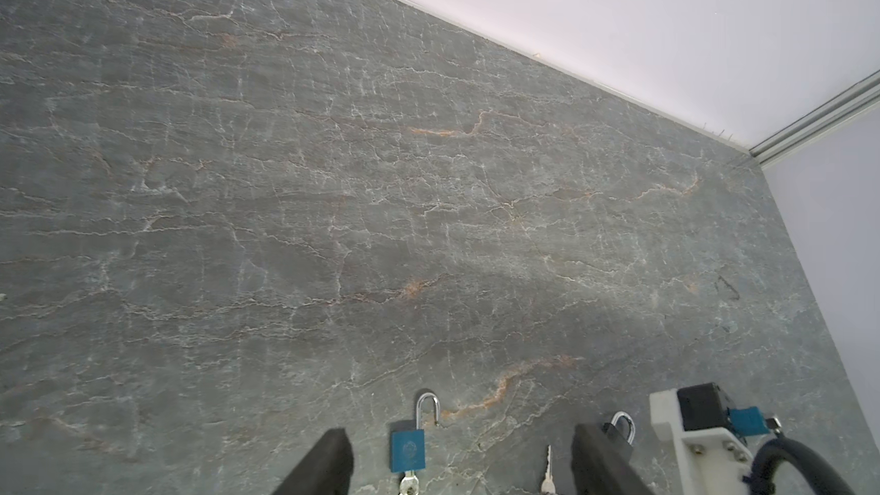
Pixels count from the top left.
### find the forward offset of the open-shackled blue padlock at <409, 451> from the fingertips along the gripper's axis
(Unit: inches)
4.0 in

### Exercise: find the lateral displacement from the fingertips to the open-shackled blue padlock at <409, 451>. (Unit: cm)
Left: 3.1 cm

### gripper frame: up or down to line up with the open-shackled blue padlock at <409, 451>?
Down

